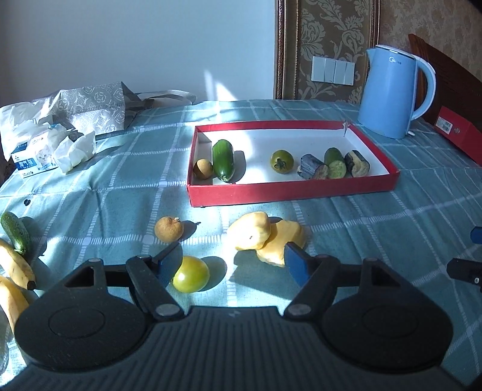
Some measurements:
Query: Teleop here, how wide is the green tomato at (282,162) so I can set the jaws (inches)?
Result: 1.3
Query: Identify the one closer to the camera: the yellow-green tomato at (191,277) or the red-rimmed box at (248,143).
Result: yellow-green tomato
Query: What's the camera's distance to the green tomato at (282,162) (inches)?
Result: 12.0
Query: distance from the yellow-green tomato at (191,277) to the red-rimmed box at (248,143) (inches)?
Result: 11.0
